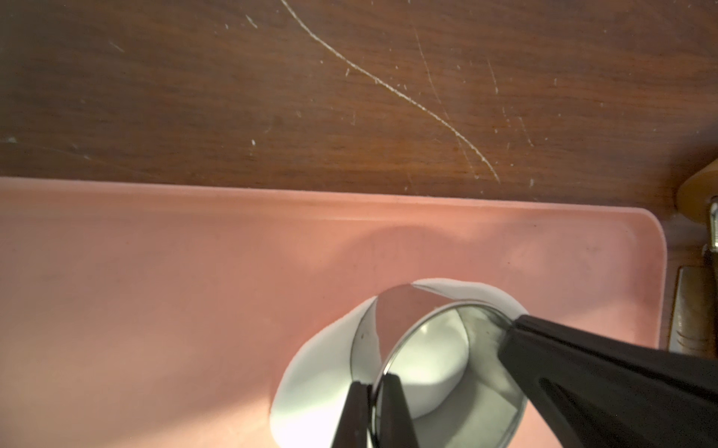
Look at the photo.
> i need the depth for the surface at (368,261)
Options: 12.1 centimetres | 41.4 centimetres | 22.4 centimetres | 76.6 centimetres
12.1 centimetres
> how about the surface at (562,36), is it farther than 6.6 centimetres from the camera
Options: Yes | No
Yes
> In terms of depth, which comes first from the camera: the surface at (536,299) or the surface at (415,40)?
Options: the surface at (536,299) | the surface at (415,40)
the surface at (415,40)
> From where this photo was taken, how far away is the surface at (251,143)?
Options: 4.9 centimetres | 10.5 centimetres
10.5 centimetres
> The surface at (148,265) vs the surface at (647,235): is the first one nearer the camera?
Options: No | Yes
Yes
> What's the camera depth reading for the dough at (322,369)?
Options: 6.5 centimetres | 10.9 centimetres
10.9 centimetres
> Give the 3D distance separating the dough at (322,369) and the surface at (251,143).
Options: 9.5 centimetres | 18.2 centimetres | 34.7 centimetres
9.5 centimetres
